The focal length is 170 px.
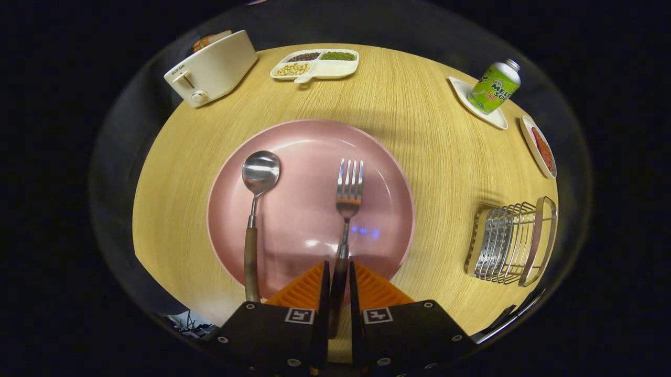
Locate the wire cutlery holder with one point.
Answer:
[511, 242]

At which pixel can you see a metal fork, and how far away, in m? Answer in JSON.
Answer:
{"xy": [348, 191], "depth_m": 0.165}

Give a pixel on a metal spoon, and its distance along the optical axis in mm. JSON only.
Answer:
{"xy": [259, 175], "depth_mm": 164}

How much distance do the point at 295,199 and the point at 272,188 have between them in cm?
2.9

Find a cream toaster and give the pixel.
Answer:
(212,68)

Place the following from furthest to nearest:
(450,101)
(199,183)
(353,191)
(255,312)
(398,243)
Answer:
(450,101) → (199,183) → (353,191) → (398,243) → (255,312)

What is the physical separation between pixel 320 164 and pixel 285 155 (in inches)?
1.58

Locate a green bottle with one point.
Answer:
(494,86)

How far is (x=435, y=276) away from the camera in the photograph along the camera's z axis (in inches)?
6.04

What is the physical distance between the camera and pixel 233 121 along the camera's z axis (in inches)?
8.11

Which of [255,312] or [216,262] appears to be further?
[216,262]

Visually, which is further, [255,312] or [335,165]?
[335,165]

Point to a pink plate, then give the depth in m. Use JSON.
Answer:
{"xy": [310, 141], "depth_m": 0.177}

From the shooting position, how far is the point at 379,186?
165 millimetres

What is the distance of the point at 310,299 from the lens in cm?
8.2

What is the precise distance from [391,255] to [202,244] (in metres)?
0.235

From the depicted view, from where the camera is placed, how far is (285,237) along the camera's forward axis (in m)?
0.161

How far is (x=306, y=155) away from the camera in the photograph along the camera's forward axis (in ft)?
0.576

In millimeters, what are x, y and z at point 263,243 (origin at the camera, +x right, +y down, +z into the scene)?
(-79, 57, 159)

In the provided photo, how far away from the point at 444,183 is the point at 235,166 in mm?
239

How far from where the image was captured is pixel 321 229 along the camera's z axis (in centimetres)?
16.3

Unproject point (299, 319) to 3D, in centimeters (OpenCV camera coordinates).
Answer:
(-1.8, 6.3, 5.5)

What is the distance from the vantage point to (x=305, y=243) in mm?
160
